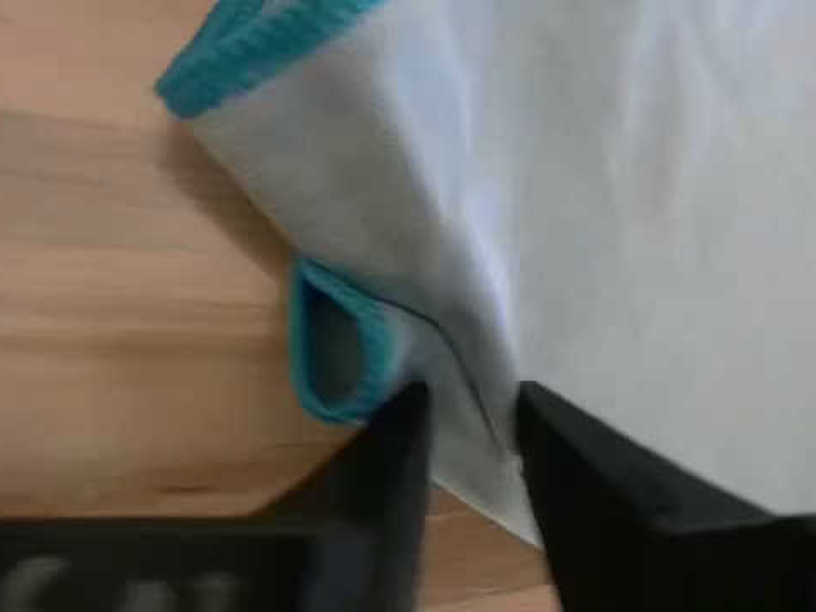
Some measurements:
### What's the horizontal offset of the stitched teal hem at (371, 351) from the tool tip in this view? Answer in a sentence.
I'd say 1.8 cm to the left.

### Please report the distance between the lens and the stitched teal hem at (371, 351). Tell me briefly.
Approximately 9.8 cm.

### how far is the stitched teal hem at (371, 351) off the gripper line vertically in the hand cam
Tell me briefly.
1.5 cm up.

